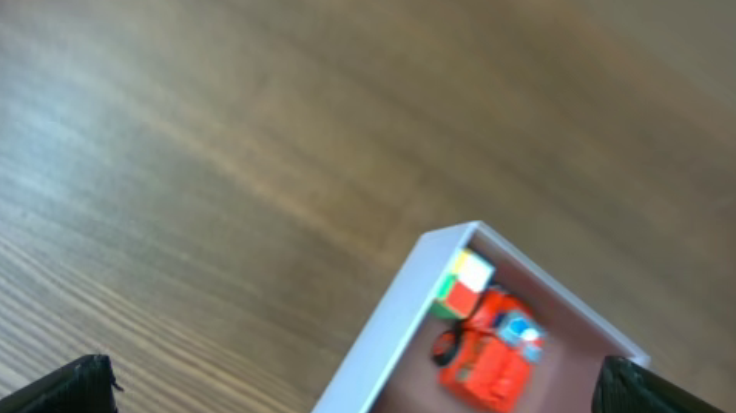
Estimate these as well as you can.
How far ahead along the tool axis is the red toy vehicle from the TCP (inches)? Answer: It's 9.0 inches.
Which direction and how far sideways to align the fingertips with the red toy vehicle (inches)? Answer: It comes to 4.0 inches to the right.
